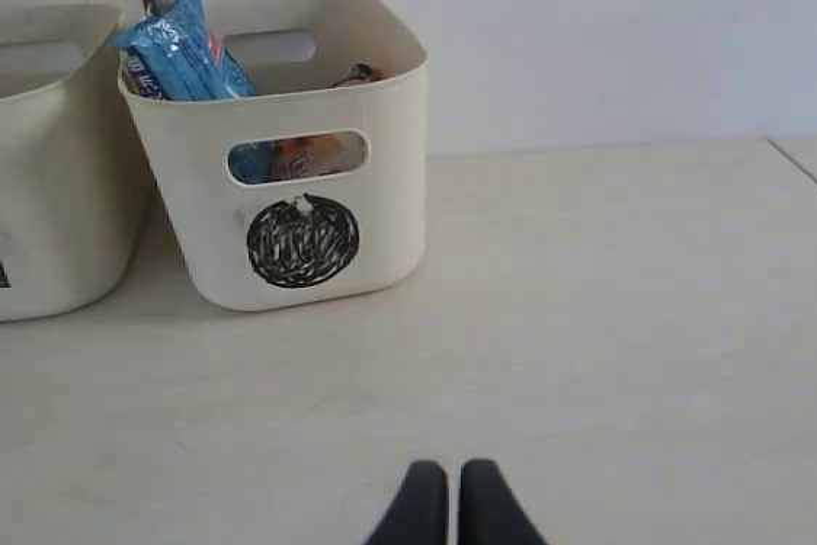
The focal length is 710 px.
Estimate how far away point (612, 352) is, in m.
0.43
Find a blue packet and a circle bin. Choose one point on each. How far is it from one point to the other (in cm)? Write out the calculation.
Blue packet: at (179, 61), depth ≈ 42.0 cm
Circle bin: at (285, 243), depth ≈ 43.5 cm
Gap across the image ≈ 11.9 cm
Depth gap = 43.5 - 42.0 = 1.5 cm
Straight-line distance = √(gap across the image² + depth gap²) = √(11.9² + 1.5²) = 12.0 cm
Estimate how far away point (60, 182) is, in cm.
42.4
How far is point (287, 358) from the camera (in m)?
0.43
